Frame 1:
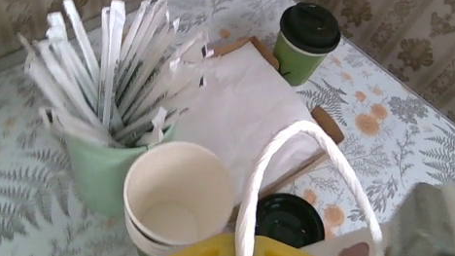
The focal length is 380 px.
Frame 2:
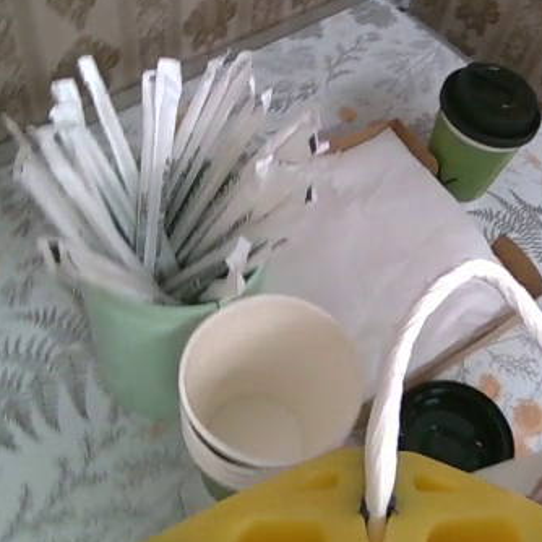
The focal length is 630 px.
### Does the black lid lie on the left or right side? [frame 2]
right

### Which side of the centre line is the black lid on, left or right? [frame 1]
right

